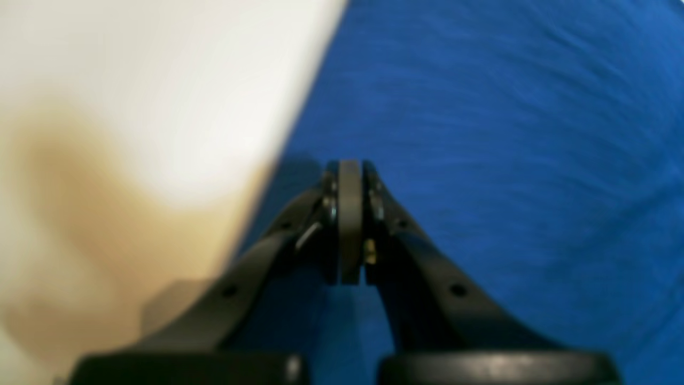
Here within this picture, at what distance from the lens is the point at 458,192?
14.4 cm

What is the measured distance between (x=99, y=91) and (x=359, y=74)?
12.9 cm

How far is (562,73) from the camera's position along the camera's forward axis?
159 millimetres

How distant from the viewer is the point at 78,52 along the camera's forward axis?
0.14 meters

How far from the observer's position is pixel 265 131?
0.14 metres

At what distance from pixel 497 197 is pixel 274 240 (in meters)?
0.12

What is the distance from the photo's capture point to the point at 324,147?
144 mm

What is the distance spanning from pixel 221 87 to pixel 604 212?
20.4 centimetres

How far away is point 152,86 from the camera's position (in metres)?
0.14

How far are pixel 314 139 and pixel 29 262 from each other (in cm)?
13.8

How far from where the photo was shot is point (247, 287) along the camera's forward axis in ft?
0.20

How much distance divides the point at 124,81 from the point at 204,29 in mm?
48

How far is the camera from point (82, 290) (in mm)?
126

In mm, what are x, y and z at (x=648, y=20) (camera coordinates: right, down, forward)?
(181, -105, 170)

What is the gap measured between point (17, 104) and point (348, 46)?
16.5 cm

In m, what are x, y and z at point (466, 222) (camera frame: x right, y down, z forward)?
(0.058, 0.013, 0.142)

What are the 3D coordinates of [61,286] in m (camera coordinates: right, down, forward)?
(-0.126, 0.040, 0.125)

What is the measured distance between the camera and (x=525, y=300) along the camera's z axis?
137 millimetres
